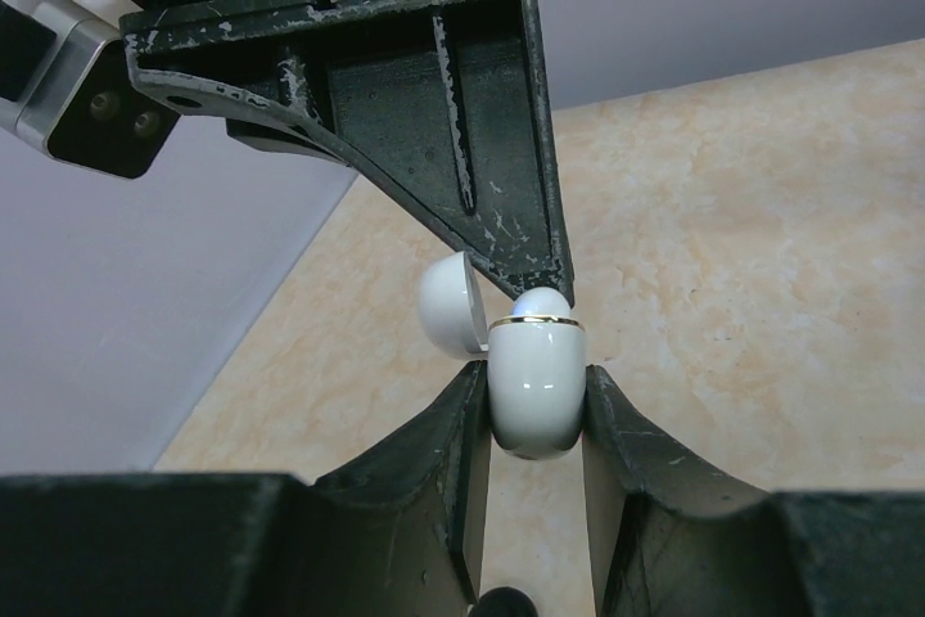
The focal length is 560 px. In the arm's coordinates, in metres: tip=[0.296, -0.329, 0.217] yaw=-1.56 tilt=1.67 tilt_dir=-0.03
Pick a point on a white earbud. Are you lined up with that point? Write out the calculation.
White earbud: pixel (535, 341)
Spot straight below the gripper: (534, 380)
Gap right in the image ≈ 0.012 m
Gap up in the image ≈ -0.015 m, ignoring height (the point only appears above the landing spot because of the viewpoint)
Image right, in the arm's axes = (cos(yaw), sin(yaw)) = (cos(-1.56), sin(-1.56)) = (0.011, -1.000)
Image up, in the arm's axes = (-sin(yaw), cos(yaw)) = (1.000, 0.011)
Move = gap right · image right + gap up · image up = 0.012 · (0.011, -1.000) + (-0.015) · (1.000, 0.011) = (-0.015, -0.012) m
Goal = tip + move = (0.296, -0.329) + (-0.015, -0.012) = (0.281, -0.341) m
Distance to move = √((-0.015)² + (-0.012)²) = 0.019 m
Lined up (within 0.02 m)? 0.019 < 0.02, so yes
